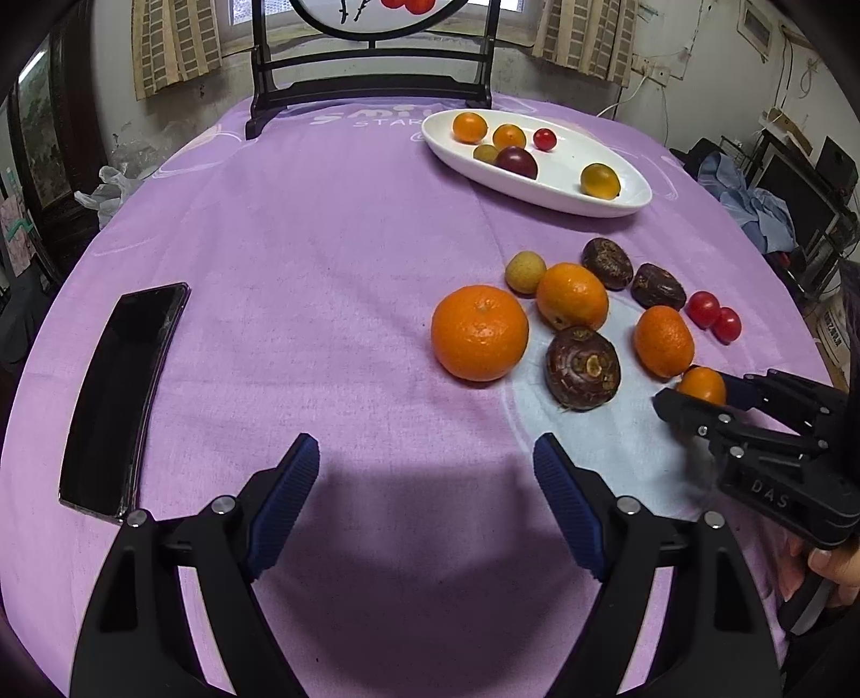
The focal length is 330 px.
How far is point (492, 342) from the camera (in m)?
0.138
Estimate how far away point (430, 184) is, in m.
0.260
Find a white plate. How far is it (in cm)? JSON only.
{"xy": [553, 190], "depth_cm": 21.3}
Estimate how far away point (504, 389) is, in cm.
15.9
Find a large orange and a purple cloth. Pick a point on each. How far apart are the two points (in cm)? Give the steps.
Large orange: at (479, 331), depth ≈ 13.7 cm
Purple cloth: at (425, 571), depth ≈ 11.1 cm
Gap across the image ≈ 9.9 cm
Depth gap = 13.7 - 11.1 = 2.6 cm
Distance = sqrt(gap across the image^2 + depth gap^2) = sqrt(9.9^2 + 2.6^2) = 10.2 cm
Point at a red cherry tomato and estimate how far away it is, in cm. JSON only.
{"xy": [703, 308], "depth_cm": 18.7}
